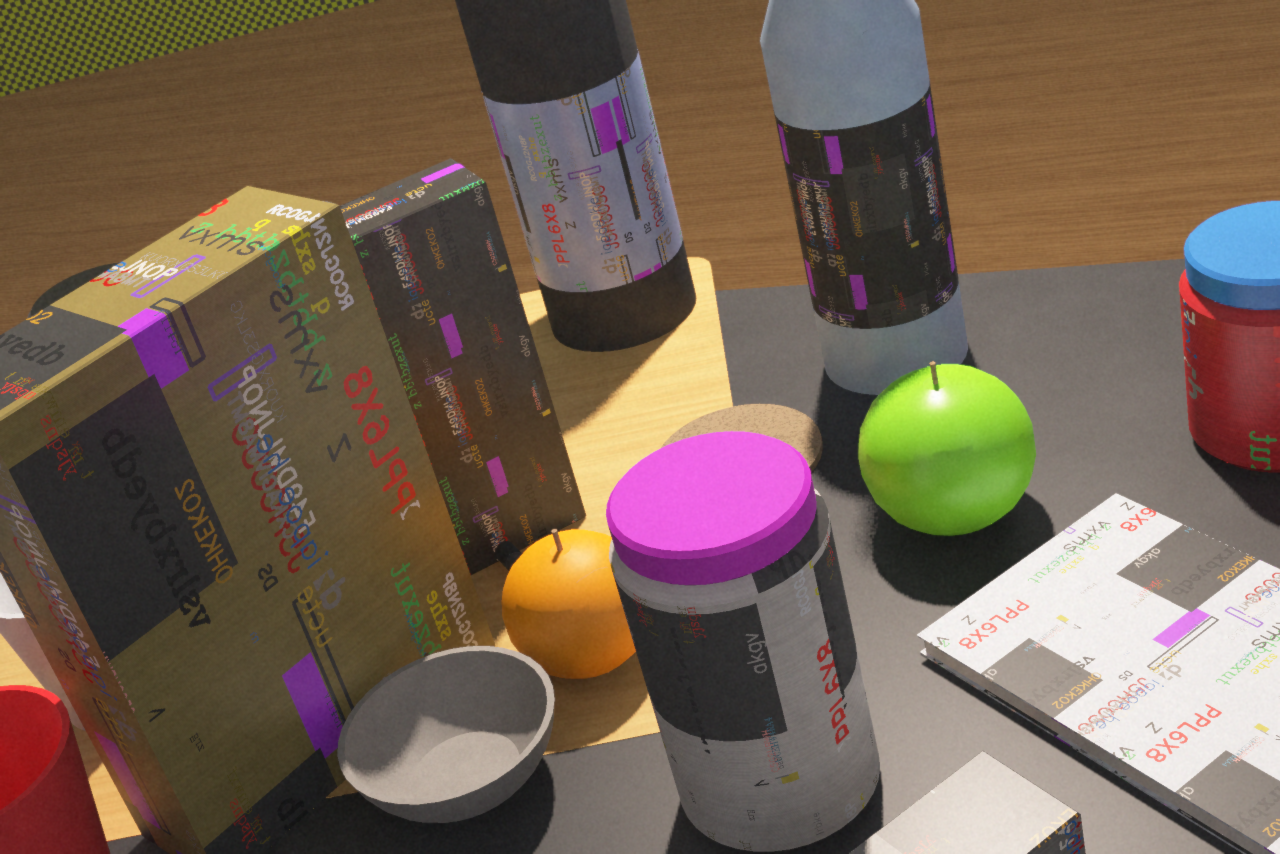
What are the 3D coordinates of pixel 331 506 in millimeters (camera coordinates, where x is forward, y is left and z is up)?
(703, 124, -32)

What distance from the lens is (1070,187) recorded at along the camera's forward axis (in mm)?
2553

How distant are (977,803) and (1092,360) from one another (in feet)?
1.113

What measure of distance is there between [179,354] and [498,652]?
7.60 inches

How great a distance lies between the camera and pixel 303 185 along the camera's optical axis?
3228mm

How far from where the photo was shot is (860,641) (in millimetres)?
742

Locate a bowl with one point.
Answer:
(449, 734)

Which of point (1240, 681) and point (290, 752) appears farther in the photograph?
point (290, 752)

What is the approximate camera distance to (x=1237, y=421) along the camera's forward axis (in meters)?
0.761

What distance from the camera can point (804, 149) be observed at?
832 millimetres

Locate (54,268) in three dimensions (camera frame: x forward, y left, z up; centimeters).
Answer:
(316.7, 106.4, 28.8)

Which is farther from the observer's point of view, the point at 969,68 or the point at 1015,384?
the point at 969,68

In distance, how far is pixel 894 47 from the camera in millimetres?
800

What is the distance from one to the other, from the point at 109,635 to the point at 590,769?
0.658 ft

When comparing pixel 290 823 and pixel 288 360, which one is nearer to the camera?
pixel 288 360

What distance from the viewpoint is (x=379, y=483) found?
0.720 m

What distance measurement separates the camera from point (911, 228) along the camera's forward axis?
847 mm

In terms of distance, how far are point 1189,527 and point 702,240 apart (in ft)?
6.463
